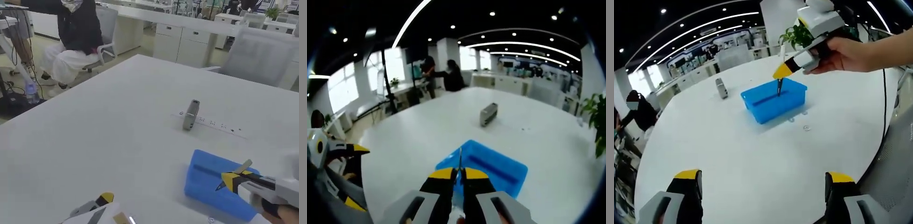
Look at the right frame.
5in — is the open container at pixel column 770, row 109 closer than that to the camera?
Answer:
no
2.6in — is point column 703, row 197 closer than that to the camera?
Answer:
no
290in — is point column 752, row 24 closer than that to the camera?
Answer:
yes
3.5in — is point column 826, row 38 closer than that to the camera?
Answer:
no
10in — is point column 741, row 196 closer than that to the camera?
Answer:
yes
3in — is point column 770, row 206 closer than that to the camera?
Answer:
no
